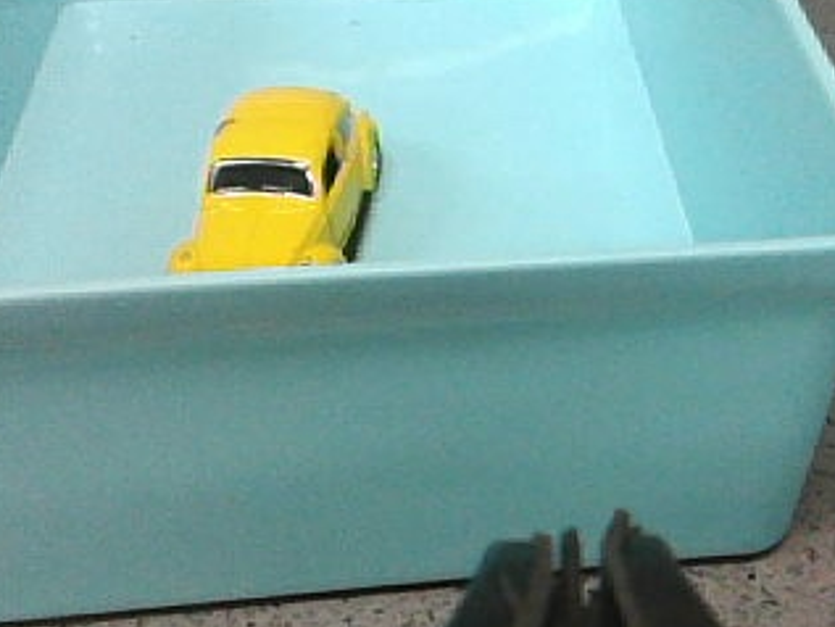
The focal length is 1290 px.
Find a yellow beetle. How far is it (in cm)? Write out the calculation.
Position in the image: (293, 151)
Edges: (208, 166), (357, 218)
Size in pixels = sqrt((357 - 208)^2 + (218 - 166)^2) = 158 px
Real size ≈ 4.5 cm
Depth = focal length * real size / size in pixels = 1290 * 4.5 / 158 = 36.7 cm
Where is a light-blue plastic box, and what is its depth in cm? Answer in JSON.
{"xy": [638, 209], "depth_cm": 41.4}
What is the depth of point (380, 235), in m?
0.402
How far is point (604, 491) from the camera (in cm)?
28.4
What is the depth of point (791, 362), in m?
0.259
